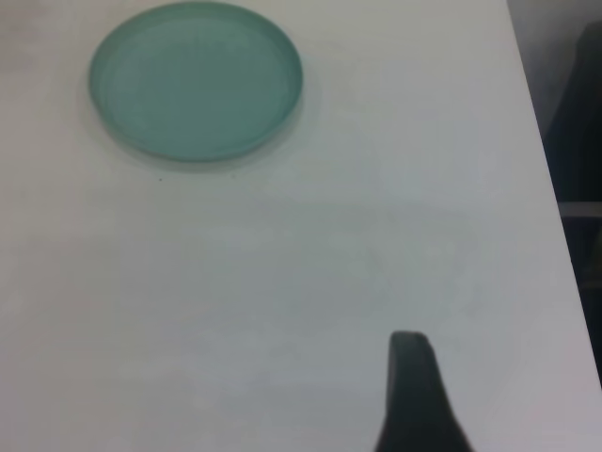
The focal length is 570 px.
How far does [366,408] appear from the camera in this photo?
1.378 ft

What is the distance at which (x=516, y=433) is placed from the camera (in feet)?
1.37

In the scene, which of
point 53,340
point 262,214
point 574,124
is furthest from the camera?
point 574,124

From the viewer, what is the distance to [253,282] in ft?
1.52

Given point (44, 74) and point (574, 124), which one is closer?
point (44, 74)

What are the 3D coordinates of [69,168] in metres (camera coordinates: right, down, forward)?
(-0.201, -0.056, 0.510)

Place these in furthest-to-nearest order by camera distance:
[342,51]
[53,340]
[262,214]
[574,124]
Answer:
1. [574,124]
2. [342,51]
3. [262,214]
4. [53,340]

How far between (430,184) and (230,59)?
235mm

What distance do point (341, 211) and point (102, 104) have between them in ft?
0.80

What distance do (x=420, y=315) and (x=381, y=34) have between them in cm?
32.4

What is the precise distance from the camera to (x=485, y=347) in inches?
17.69

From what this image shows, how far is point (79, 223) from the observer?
1.585ft

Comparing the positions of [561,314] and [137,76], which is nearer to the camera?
[561,314]

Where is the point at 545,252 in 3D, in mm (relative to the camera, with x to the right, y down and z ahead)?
(214, 19, 495)

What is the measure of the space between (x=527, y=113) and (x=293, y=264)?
0.957 feet

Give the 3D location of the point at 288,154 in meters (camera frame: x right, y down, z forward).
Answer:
(-0.007, -0.071, 0.533)

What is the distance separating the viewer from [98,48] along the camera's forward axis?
1.833 feet

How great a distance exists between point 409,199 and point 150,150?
0.780 feet

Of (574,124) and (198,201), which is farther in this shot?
(574,124)

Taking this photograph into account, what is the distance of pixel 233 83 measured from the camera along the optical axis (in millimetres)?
566

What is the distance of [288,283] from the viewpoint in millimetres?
466

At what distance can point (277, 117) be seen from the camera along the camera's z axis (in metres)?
0.55

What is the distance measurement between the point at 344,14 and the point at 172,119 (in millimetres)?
235
